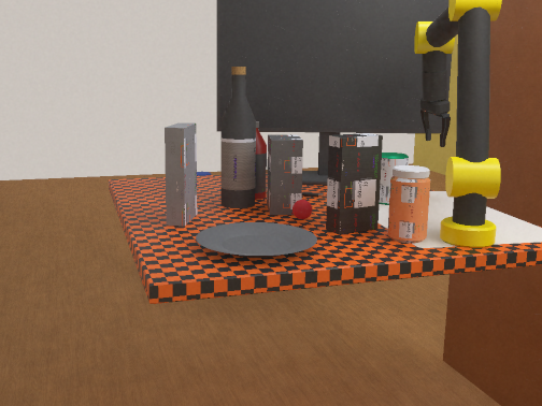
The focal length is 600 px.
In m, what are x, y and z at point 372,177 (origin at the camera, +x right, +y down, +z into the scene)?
(0.187, -0.047, 1.120)

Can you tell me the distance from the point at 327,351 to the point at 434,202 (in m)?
0.940

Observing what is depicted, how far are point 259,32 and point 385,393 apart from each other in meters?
1.148

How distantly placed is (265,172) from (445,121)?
1.390ft

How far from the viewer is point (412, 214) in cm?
104.7

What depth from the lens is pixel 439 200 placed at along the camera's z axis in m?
1.416

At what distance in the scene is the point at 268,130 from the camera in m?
1.621

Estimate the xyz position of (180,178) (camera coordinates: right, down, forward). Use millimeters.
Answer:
(-171, -46, 1125)

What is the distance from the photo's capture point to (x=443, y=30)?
121.0cm

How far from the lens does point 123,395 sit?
1828mm

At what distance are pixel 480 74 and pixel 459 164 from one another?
0.161m

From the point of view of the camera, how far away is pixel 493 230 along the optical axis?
41.16 inches

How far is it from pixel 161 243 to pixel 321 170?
721 mm

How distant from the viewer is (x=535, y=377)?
1702 millimetres

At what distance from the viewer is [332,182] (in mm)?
1108

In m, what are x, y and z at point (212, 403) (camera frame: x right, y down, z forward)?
(-0.175, 0.597, 1.803)

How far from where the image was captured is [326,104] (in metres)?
1.608
